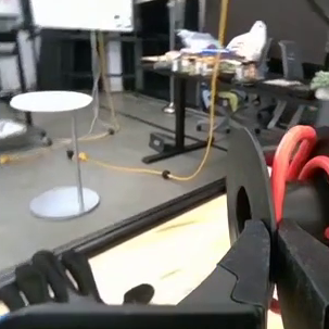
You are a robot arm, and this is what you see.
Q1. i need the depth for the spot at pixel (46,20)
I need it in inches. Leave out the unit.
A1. 170.9

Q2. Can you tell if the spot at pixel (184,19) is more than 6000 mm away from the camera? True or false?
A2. False

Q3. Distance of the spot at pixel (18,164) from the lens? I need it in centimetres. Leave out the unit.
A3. 303.1

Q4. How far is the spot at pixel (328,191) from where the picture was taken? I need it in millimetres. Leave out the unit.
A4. 124

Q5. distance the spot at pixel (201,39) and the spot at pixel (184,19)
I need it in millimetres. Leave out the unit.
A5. 1525

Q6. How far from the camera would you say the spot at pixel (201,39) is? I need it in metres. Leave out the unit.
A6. 2.643

